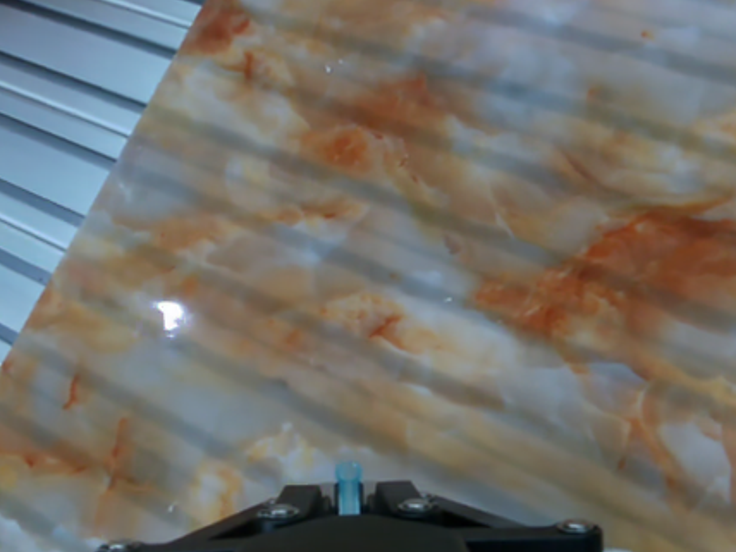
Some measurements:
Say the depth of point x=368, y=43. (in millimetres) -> about 459 millimeters
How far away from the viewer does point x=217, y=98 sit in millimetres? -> about 476 millimeters
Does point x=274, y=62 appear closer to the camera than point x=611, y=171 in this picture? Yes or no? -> no
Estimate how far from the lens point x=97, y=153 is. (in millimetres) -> about 489 millimeters
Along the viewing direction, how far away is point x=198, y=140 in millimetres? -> about 471 millimeters
